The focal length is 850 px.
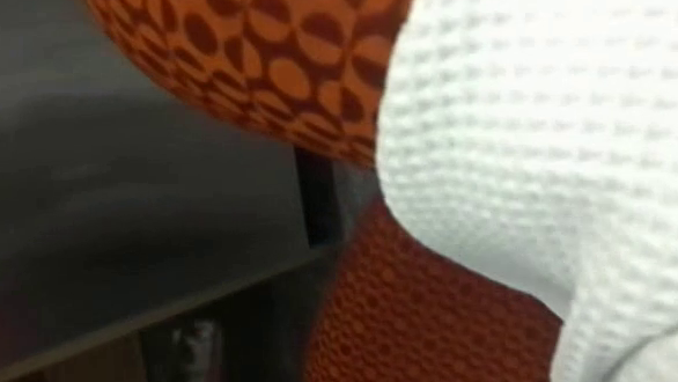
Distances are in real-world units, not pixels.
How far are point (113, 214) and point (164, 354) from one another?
75.1 cm

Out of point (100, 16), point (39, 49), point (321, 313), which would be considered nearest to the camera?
point (100, 16)

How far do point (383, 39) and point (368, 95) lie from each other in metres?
0.01

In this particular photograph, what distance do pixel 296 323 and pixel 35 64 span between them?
2.345 feet

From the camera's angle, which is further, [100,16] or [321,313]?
[321,313]

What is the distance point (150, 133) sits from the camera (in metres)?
1.02

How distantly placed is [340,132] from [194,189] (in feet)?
2.93

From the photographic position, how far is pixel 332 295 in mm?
770

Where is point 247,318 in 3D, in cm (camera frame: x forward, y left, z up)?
(151.3, 16.7, -23.1)

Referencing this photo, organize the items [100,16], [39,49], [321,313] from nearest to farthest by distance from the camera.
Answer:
[100,16] < [321,313] < [39,49]

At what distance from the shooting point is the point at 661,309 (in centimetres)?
13.7

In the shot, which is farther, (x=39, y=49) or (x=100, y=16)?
(x=39, y=49)

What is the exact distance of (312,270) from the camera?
4.617ft

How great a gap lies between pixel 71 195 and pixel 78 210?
19mm

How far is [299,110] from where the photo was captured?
0.21 m

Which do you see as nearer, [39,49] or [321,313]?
[321,313]

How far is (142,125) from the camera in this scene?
1008 mm

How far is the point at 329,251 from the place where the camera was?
130.7cm

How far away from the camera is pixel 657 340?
14.2 cm

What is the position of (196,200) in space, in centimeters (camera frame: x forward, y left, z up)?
(107.6, 18.3, -1.3)

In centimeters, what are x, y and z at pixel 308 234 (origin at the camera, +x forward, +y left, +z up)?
(127.2, 4.7, -6.6)

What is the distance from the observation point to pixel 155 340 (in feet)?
5.41

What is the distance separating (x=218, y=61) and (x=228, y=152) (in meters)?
0.92
